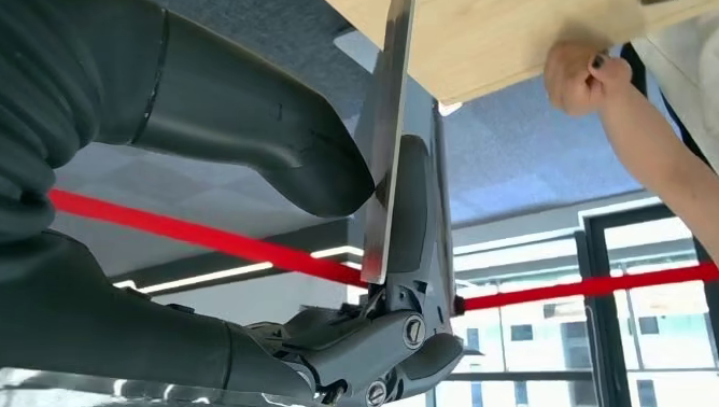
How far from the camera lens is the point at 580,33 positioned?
0.453 metres

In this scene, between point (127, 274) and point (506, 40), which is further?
point (127, 274)

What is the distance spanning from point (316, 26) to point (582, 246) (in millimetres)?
2702

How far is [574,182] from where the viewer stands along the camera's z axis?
2806 millimetres

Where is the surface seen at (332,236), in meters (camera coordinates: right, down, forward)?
(-0.201, 0.249, 3.462)

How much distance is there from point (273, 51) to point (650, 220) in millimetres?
2822

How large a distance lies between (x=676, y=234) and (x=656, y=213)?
0.951 feet

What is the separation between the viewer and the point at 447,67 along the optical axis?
0.502 meters

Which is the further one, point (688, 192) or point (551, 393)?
point (551, 393)

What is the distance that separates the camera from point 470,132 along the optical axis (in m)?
2.253

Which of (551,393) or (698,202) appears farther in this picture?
(551,393)

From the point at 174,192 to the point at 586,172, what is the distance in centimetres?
252.3

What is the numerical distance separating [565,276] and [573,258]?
0.149m

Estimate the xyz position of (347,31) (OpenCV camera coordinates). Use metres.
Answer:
(-0.038, -0.547, 1.517)

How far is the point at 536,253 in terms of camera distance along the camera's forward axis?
3.724 m

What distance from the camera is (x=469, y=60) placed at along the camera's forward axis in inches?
19.41

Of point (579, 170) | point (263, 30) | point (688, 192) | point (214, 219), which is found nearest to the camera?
point (688, 192)

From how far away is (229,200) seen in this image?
10.207ft

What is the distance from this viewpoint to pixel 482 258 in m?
3.895

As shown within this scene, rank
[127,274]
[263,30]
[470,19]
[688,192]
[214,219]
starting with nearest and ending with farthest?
[470,19], [688,192], [263,30], [214,219], [127,274]

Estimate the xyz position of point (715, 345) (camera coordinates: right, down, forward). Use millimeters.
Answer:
(2376, 943, 2934)

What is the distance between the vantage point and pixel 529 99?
197.3 centimetres

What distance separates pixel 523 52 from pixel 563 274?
3.531 m
